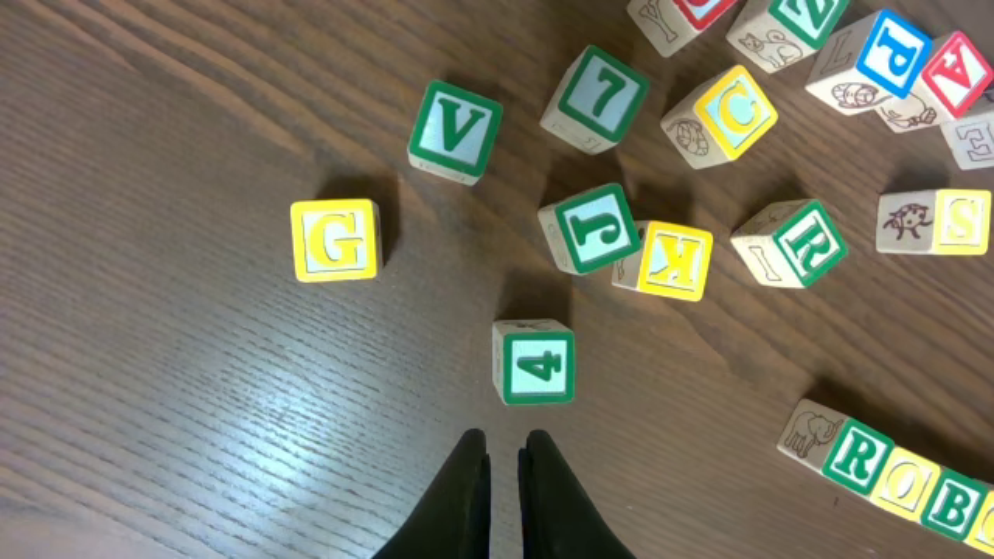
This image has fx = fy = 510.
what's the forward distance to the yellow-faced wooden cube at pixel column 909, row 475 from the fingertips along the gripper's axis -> ~10.3 cm
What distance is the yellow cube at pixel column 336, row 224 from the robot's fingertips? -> ~12.4 cm
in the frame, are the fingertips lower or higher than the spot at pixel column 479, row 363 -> lower
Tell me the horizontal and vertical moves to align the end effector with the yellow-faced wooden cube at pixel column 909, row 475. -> right 19.7 cm, then down 11.7 cm
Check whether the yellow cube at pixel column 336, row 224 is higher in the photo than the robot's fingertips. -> yes
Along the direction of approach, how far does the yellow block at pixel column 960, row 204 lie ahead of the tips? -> ~15.3 cm
